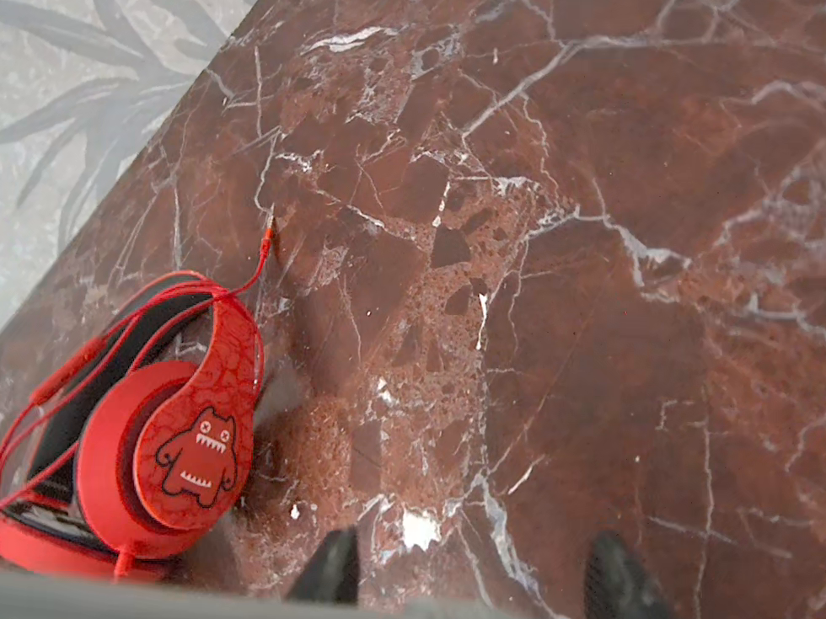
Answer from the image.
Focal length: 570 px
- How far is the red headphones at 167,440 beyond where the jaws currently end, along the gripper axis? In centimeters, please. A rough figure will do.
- 14 cm forward.
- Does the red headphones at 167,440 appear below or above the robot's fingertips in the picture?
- In the picture, the red headphones at 167,440 is above the robot's fingertips.
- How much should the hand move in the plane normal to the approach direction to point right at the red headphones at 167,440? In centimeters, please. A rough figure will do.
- Move 14 cm to the left and 11 cm down.
